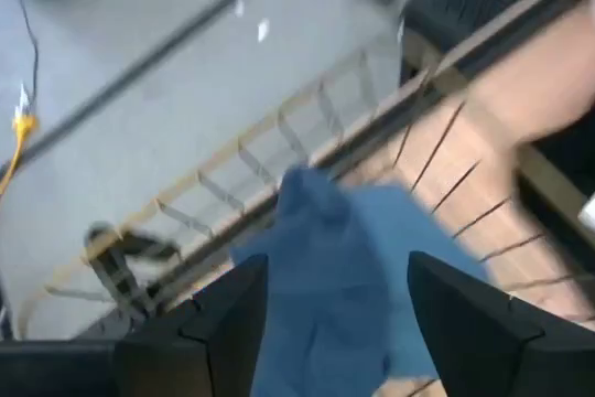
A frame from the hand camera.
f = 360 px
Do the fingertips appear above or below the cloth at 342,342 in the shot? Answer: above
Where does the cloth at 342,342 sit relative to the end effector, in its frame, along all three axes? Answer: right: 0.5 inches, then down: 3.9 inches, then forward: 3.1 inches
